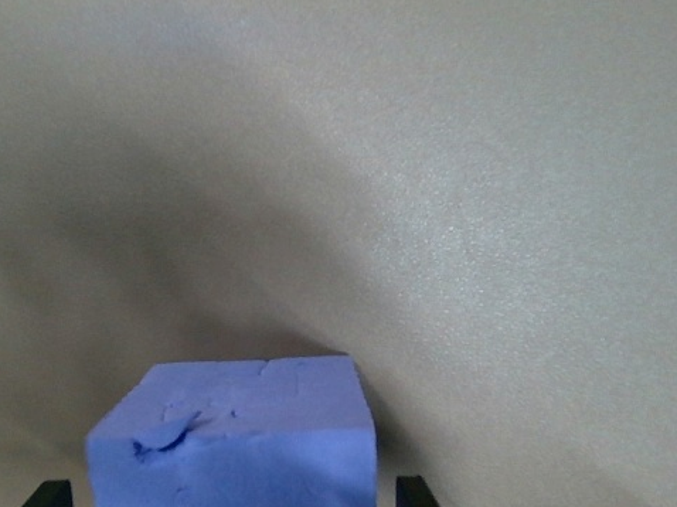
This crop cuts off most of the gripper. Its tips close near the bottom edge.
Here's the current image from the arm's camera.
(1) image from the wrist: is it up or down to get on the purple block
Return JSON.
Solution: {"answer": "up"}
